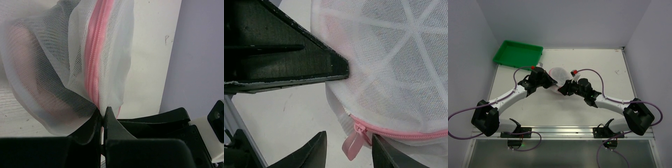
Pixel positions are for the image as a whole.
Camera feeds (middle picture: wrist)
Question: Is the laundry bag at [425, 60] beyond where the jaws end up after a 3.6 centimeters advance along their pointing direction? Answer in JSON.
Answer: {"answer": false}

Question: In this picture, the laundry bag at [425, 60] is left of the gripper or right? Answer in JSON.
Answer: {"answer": "right"}

